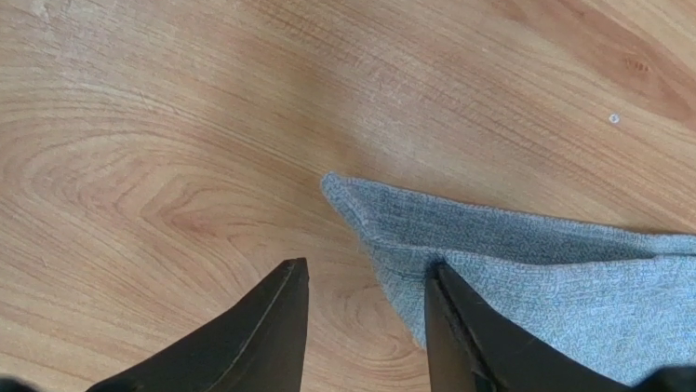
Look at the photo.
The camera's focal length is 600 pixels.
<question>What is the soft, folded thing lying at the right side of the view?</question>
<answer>A piece of folded cloth</answer>
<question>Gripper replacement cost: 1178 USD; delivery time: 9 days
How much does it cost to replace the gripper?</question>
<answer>1178 USD</answer>
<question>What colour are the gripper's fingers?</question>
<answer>Black</answer>
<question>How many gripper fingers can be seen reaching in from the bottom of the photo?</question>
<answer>There are two gripper fingers.</answer>
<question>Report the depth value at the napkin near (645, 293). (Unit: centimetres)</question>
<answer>About 19.1 cm.</answer>
